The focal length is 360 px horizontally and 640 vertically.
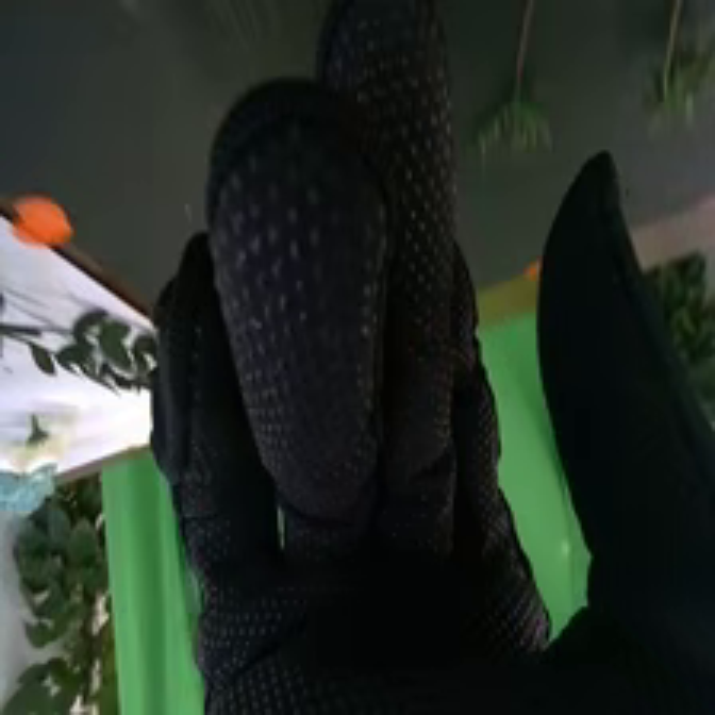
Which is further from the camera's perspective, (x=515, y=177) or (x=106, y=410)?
(x=106, y=410)

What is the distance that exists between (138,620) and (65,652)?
70.13 inches

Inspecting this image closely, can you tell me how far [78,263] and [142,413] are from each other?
19.0cm

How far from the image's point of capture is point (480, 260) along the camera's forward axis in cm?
28.5

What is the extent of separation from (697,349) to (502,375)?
190.6cm

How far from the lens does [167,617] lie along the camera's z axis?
4.212 feet

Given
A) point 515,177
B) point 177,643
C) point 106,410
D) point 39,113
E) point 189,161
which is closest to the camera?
point 39,113

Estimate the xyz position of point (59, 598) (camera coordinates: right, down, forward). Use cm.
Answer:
(-202.1, 91.5, 239.1)

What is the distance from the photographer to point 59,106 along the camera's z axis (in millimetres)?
110

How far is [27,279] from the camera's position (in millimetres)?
152

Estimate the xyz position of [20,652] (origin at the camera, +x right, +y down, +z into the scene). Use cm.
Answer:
(-219.5, 107.9, 231.6)

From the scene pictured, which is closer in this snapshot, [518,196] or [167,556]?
[518,196]

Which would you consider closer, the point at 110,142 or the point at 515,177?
the point at 110,142

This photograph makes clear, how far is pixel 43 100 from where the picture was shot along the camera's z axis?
10.8cm

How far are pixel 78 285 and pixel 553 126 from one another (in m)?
0.238

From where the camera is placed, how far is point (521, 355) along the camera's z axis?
1.212 m

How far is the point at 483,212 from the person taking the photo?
0.772 ft

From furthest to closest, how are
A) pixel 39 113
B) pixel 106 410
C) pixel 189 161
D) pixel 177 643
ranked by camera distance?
pixel 177 643 > pixel 106 410 > pixel 189 161 > pixel 39 113

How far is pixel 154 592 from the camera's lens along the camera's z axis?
1.288 metres

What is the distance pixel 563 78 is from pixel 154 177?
0.179m

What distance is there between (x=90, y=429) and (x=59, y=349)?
0.140m

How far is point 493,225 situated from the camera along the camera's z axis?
9.87 inches

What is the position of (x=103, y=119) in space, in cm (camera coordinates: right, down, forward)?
(-8.5, -4.4, 11.7)
